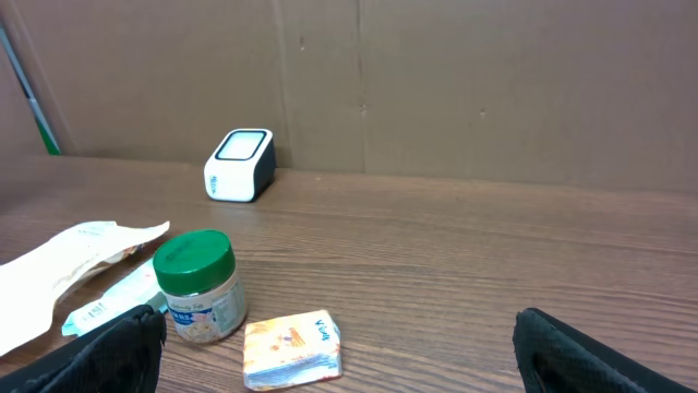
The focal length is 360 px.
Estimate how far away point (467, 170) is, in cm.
59.9
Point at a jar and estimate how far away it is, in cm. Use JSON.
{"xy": [197, 274], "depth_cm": 28.7}
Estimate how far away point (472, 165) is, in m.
0.592
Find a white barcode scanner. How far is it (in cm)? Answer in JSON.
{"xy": [241, 164], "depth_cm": 55.8}
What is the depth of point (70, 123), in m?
0.854
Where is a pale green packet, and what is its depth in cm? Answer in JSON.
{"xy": [134, 293], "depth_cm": 35.5}
